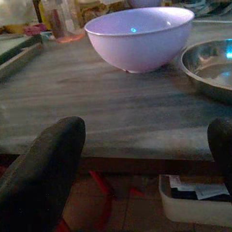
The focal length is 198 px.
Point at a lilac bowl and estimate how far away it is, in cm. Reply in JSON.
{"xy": [139, 36], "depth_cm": 19.9}
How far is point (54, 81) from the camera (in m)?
0.279
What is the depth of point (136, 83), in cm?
24.3
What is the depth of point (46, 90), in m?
0.261
